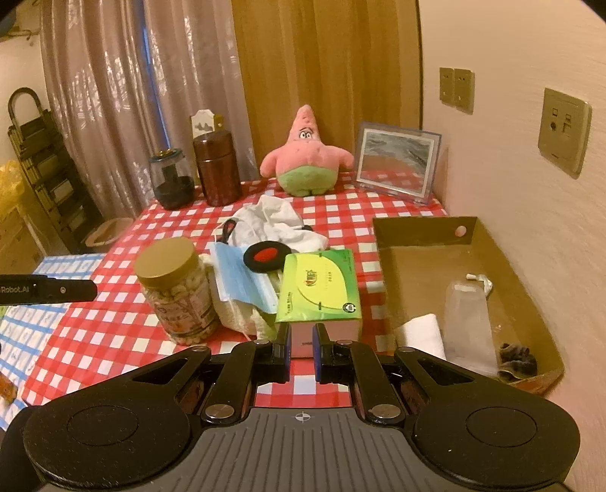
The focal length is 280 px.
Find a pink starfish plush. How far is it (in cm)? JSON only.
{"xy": [306, 166], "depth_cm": 66.3}
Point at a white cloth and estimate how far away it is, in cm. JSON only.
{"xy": [272, 219], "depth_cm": 52.1}
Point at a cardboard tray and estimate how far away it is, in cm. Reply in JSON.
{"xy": [421, 253], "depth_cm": 49.1}
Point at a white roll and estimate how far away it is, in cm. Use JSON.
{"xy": [419, 333], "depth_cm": 32.1}
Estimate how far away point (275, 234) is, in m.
0.519
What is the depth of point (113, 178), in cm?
174.3
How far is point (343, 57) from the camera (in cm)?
61.2
